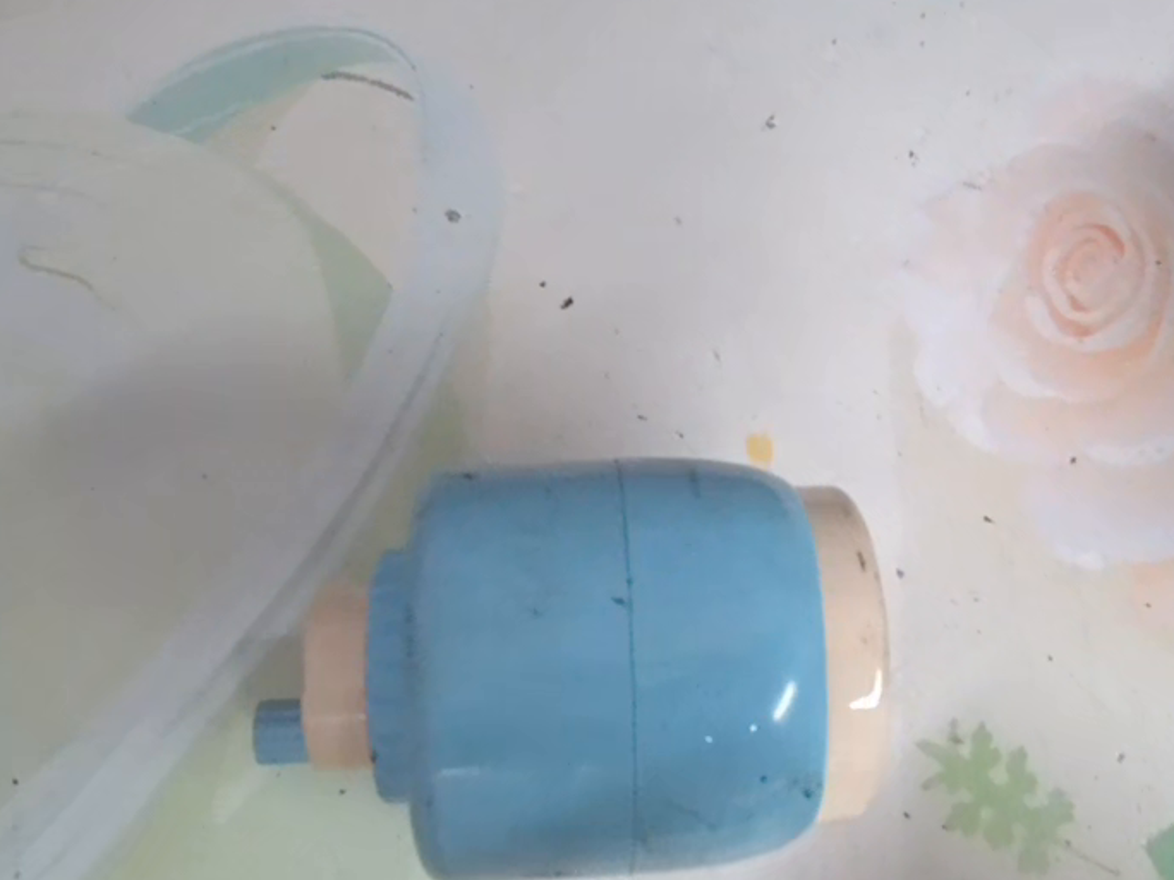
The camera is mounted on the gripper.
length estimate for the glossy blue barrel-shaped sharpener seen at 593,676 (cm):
8
